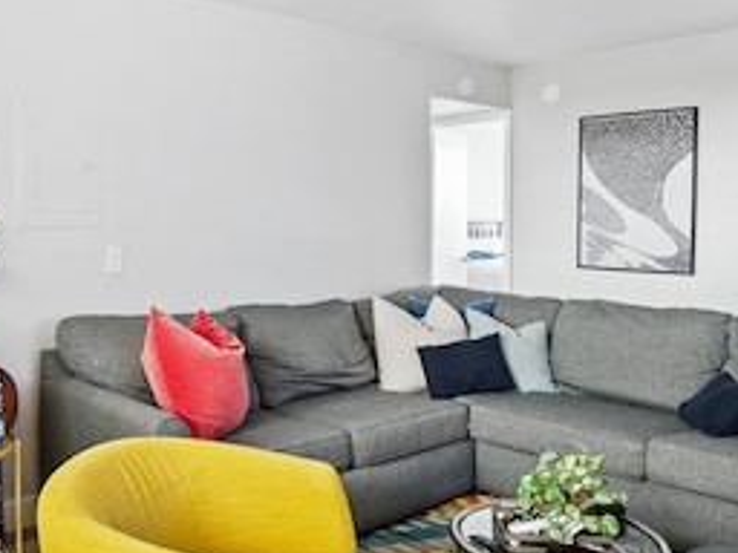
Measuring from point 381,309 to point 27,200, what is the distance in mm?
1954

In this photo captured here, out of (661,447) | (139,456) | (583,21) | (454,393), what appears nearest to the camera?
(139,456)

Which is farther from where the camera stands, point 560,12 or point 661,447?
point 560,12

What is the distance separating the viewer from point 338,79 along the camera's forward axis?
474 cm

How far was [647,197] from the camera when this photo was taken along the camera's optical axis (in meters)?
5.48

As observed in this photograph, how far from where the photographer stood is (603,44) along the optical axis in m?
5.41

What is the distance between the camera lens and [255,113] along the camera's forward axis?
425 cm

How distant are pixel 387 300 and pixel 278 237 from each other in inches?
28.1

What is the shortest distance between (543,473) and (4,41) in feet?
8.80

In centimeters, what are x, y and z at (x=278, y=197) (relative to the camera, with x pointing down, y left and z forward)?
(-45, 53, 440)

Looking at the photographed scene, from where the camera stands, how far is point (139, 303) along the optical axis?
12.2 ft

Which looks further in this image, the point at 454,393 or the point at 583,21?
the point at 583,21

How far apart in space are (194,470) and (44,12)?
2342 millimetres

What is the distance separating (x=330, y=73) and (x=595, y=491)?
9.93 feet

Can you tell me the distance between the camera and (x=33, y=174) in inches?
128

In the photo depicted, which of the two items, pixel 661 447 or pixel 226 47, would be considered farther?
pixel 226 47

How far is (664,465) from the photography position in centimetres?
337

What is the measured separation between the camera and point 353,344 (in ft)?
13.8

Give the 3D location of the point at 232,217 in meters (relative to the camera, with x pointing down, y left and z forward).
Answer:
(-0.32, 0.75, 4.14)

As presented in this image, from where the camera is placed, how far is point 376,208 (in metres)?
5.01

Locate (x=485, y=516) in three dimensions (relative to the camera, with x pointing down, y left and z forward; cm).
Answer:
(75, -34, 260)

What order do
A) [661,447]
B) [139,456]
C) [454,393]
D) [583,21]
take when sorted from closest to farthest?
1. [139,456]
2. [661,447]
3. [454,393]
4. [583,21]

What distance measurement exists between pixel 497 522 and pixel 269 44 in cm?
288
